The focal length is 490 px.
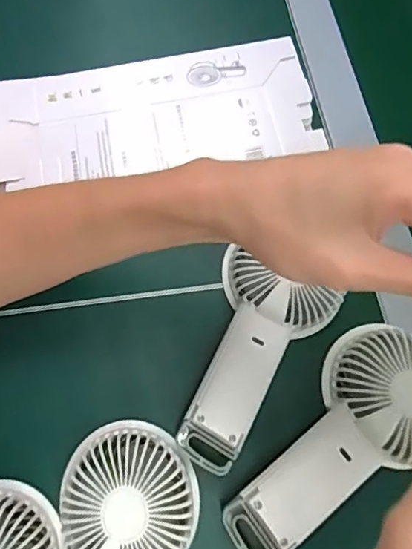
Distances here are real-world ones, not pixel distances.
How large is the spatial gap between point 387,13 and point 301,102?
762 mm

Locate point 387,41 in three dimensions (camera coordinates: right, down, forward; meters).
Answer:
(0.378, -0.496, 0.995)

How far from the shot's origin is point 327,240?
0.220 meters

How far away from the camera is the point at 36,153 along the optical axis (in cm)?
37.3

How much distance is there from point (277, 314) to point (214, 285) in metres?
0.057

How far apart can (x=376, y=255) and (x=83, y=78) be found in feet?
0.946

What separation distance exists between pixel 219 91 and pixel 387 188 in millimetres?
230

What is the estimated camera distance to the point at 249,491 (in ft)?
1.146

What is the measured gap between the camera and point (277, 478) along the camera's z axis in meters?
0.351

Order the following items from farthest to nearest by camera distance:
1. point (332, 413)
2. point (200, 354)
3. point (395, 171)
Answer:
point (200, 354)
point (332, 413)
point (395, 171)

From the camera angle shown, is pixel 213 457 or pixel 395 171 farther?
pixel 213 457

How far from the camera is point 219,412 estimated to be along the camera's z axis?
1.152ft

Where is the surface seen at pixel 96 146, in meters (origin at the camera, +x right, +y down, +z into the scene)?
(-0.091, -0.107, 0.378)

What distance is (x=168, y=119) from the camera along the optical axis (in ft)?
1.267

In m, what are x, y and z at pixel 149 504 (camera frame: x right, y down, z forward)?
(-0.037, 0.131, 0.325)

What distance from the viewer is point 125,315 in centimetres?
39.4

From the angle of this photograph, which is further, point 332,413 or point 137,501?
point 332,413

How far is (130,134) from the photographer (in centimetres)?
38.3

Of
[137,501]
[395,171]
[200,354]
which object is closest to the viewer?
[395,171]

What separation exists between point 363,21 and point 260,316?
2.940 ft

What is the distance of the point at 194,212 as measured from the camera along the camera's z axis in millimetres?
247

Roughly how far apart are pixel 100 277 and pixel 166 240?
0.122 metres

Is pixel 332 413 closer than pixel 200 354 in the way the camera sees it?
Yes
